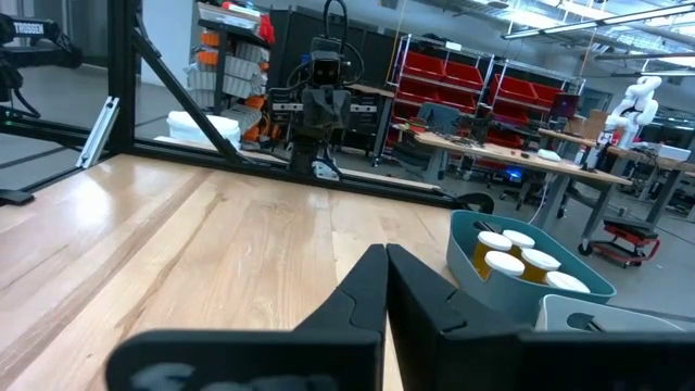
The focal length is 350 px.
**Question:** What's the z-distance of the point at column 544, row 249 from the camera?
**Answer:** 0.50 m

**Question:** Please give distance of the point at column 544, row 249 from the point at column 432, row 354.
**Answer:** 0.51 m

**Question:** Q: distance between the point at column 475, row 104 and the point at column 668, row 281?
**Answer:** 2.53 m

